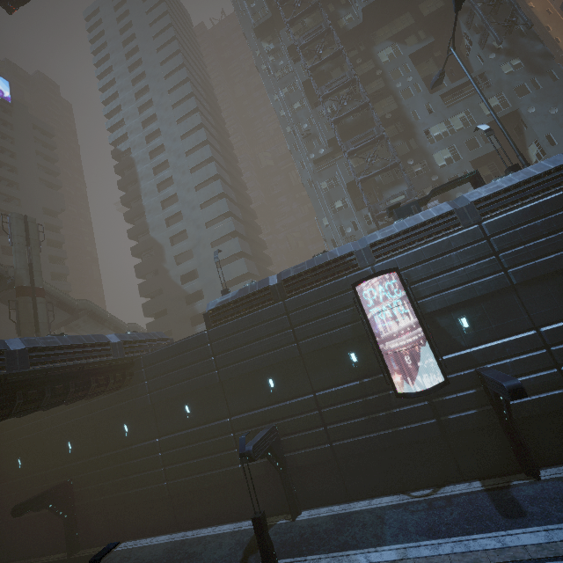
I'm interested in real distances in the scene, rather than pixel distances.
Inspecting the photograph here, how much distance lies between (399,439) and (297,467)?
6.24 m

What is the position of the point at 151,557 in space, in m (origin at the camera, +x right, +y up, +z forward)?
(-7.76, -16.49, 16.83)

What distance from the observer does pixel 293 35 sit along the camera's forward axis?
34688 mm

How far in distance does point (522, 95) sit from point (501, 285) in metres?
26.6

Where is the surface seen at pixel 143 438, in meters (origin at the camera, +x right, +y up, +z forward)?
(-10.09, -11.51, 20.64)

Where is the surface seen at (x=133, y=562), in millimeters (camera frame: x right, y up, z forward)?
(-8910, -16895, 16922)

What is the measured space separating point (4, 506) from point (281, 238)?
196ft

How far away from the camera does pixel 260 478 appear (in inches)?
688

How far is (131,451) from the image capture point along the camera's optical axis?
20.6 meters

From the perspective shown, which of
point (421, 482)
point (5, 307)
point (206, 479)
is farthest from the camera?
point (5, 307)

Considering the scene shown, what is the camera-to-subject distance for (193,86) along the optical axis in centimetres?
4519

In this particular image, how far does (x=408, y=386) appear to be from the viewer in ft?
50.5

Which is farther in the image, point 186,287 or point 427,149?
point 186,287

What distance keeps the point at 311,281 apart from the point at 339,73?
29.5 m

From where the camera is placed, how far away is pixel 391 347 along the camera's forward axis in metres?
16.1

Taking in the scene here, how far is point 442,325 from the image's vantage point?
1540 cm

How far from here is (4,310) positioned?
3584cm

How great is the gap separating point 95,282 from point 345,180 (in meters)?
74.7

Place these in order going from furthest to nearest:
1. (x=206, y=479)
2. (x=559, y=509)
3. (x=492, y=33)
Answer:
(x=492, y=33), (x=206, y=479), (x=559, y=509)

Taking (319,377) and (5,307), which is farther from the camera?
(5,307)

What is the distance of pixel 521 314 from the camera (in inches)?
564

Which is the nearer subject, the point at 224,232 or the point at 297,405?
the point at 297,405

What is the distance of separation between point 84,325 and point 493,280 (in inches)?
1643
